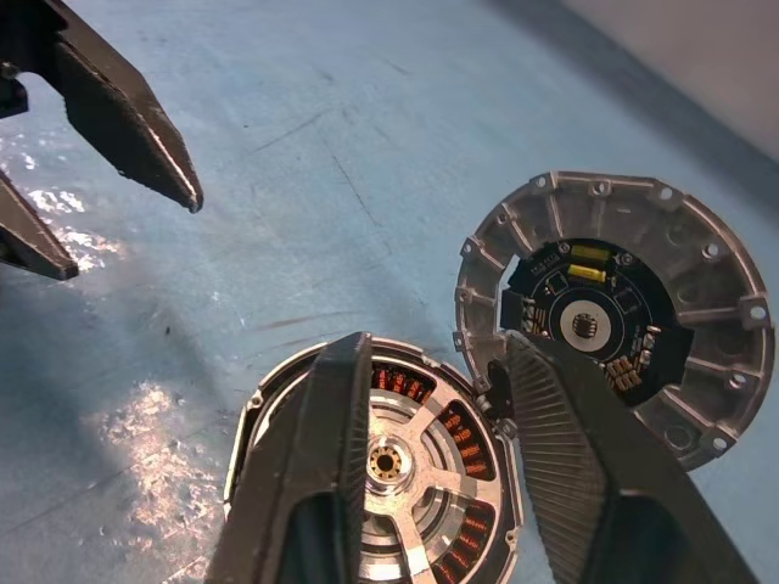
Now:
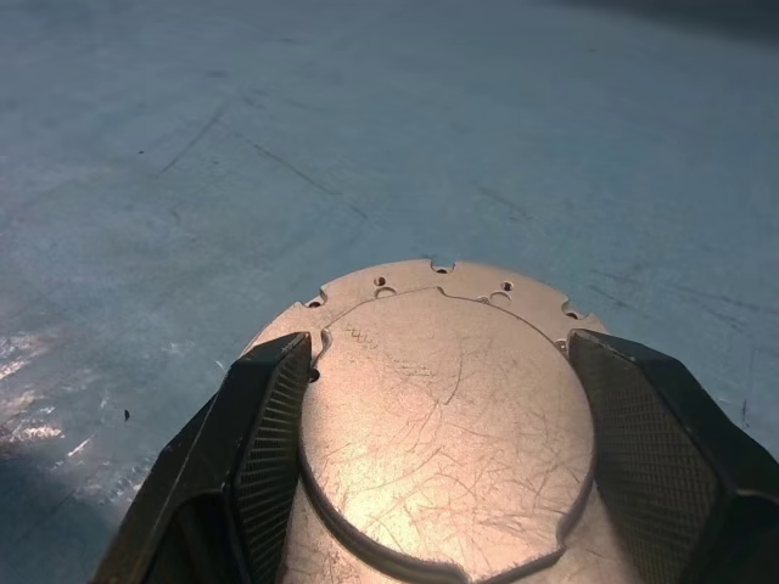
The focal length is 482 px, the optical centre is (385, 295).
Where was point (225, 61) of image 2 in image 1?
[340, 68]
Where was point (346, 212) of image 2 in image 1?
[378, 242]
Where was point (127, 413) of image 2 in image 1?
[168, 328]
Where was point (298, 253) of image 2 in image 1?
[329, 260]
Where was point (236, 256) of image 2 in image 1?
[284, 243]
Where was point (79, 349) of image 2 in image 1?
[151, 269]
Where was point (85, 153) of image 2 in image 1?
[204, 109]
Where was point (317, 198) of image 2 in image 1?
[361, 222]
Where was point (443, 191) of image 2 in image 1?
[459, 256]
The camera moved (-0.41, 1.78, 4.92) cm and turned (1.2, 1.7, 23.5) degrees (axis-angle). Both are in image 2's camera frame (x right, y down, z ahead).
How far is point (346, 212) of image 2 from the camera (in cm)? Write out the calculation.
In image 1: (378, 242)
Lens distortion: small
Corrected for the turn = (378, 242) rotated by (-1.2, -1.7, -23.5) degrees = (346, 262)
Parallax in y = 262 − 212 = 50 px
Pixels from centre = 262 − 295 = -33 px
Depth = (focal length × move down − pixels from centre × move ahead) ÷ parallax = (482 × 1.78 − (-33) × 4.92) ÷ 50 = (857.96 − (-162.36)) ÷ 50 = 1020.32 ÷ 50 = 20.4 cm
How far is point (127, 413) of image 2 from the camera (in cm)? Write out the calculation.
In image 1: (168, 328)
Lens distortion: small
Corrected for the turn = (168, 328) rotated by (-1.2, -1.7, -23.5) degrees = (184, 427)
Parallax in x = 184 − 127 = 57 px
Pixels from centre = 184 − 385 = -201 px
Depth = (focal length × move right − pixels from centre × move ahead) ÷ parallax = (482 × (-0.41) − (-201) × 4.92) ÷ 57 = (-197.62 − (-988.92)) ÷ 57 = 791.3 ÷ 57 = 13.9 cm
